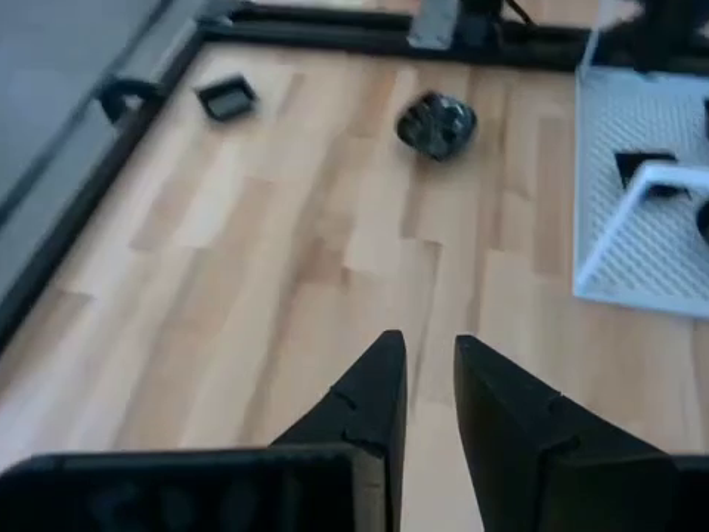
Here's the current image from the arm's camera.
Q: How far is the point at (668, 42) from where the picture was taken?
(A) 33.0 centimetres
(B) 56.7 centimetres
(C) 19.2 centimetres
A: (A)
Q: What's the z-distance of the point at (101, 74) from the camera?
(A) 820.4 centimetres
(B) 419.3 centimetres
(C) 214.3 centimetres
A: (C)
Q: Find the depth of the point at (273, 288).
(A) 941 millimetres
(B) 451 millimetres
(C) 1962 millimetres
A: (B)
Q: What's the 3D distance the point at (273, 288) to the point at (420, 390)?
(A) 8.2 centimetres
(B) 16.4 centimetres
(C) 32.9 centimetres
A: (B)
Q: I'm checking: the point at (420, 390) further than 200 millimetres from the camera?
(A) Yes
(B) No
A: (A)
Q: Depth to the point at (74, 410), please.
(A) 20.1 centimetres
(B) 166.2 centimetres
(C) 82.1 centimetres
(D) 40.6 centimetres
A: (D)
